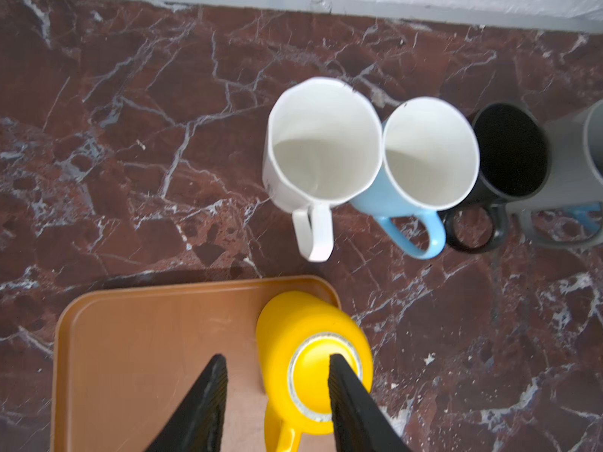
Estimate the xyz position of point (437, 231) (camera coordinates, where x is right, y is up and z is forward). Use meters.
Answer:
(0.105, -0.004, 0.210)

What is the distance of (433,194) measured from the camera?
8.76 inches

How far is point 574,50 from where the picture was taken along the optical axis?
401mm

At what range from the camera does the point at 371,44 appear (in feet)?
1.07

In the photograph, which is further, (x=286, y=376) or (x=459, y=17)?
(x=459, y=17)

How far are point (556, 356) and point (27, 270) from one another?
59.4cm

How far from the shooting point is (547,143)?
24.0 cm

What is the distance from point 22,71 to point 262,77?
0.809ft

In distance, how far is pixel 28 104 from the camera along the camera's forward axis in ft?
0.75

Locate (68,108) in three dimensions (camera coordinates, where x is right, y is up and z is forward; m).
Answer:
(-0.241, 0.113, 0.238)

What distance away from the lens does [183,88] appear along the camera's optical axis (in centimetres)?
26.8

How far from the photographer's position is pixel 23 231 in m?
0.22

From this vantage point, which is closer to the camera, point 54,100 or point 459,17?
point 54,100

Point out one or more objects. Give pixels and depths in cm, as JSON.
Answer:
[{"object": "tray", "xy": [151, 353], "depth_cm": 23.2}, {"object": "yellow mug", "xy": [308, 343], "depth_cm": 17.1}]

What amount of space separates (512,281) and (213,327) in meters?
0.36

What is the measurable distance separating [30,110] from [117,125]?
83 mm

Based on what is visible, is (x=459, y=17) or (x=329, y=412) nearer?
(x=329, y=412)

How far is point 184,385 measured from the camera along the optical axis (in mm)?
236
